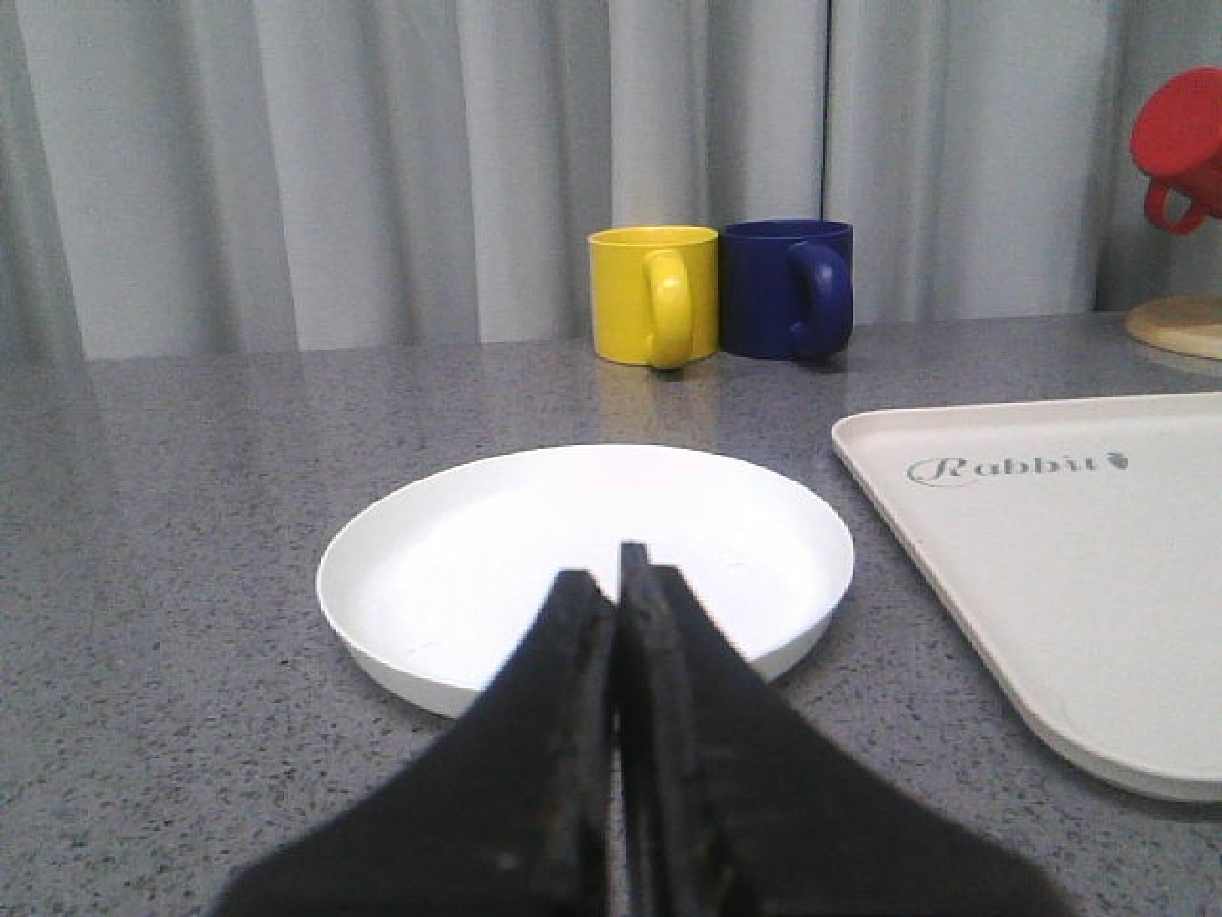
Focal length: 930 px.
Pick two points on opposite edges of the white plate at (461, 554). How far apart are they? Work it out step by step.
True size ≈ 17.8 cm
Edge pixels: (320, 603), (851, 542)
Size in the image = √((851 - 320)² + (603 - 542)²) = 534 px
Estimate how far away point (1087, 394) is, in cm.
51.8
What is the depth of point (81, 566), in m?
0.38
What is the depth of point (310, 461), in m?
0.48
